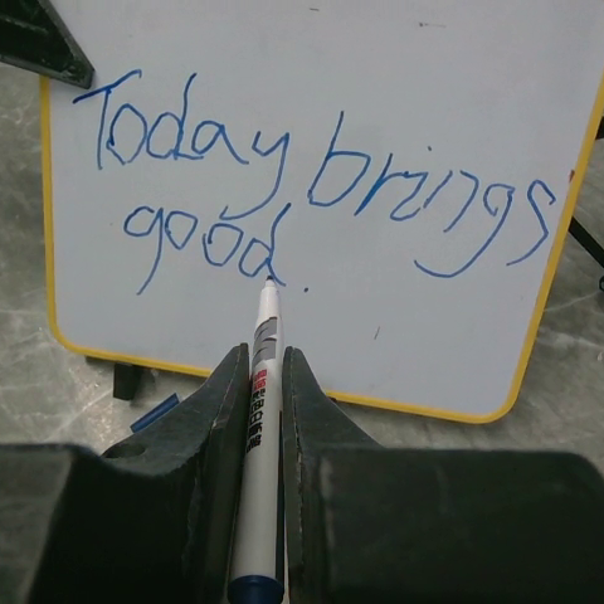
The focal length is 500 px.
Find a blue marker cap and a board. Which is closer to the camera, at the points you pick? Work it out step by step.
Blue marker cap: at (248, 585), depth ≈ 8.3 cm
Board: at (380, 156), depth ≈ 30.9 cm
Compare the depths: 8.3 < 30.9
Closer: blue marker cap
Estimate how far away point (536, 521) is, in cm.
3.1
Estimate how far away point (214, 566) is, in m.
0.079
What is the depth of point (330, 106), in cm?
30.6
